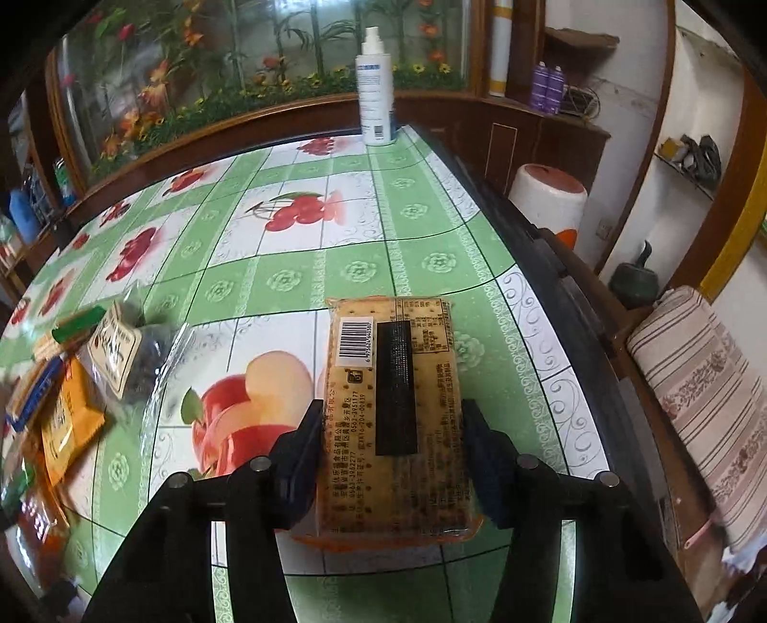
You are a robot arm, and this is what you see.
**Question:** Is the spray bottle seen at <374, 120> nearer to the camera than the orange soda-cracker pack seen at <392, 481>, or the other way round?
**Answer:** the orange soda-cracker pack

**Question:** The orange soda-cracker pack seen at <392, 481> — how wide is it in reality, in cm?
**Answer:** approximately 4.9 centimetres

